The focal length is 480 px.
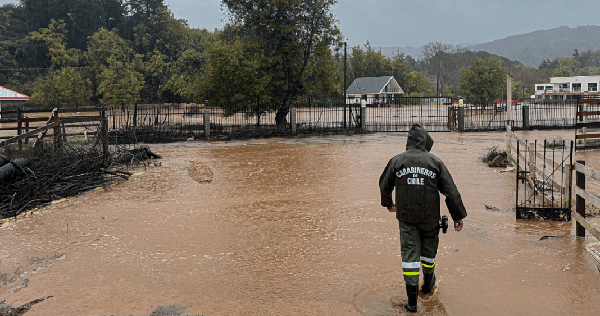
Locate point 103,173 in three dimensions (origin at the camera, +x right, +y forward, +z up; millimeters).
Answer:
(-5481, 13414, -423)

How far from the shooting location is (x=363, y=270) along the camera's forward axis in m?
6.34

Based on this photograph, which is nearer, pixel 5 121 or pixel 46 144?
pixel 46 144

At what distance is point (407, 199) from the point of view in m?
4.99

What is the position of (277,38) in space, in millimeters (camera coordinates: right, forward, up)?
(-1615, 34969, 8708)

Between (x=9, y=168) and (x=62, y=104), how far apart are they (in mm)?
54290

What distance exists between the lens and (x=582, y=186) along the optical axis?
6.89m

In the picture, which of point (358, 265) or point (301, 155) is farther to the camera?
point (301, 155)

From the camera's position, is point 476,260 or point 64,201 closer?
point 476,260

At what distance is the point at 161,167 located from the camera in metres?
16.4

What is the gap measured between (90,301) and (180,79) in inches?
2430

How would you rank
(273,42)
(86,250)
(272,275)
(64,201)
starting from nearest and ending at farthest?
1. (272,275)
2. (86,250)
3. (64,201)
4. (273,42)

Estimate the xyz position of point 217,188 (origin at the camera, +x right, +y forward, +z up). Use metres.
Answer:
(-2.16, 12.62, -0.80)

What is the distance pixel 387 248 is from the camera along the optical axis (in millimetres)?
7246

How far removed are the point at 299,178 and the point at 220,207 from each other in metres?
4.02

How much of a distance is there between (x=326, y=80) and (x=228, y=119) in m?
11.6

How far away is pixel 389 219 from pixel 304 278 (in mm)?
3288

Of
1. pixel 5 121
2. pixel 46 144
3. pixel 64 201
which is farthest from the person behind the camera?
pixel 5 121

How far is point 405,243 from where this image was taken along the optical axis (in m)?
5.07

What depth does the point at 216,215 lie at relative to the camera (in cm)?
964

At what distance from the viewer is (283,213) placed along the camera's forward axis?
31.9ft

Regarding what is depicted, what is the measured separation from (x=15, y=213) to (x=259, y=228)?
16.7 feet

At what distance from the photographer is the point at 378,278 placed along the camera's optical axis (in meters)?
6.03
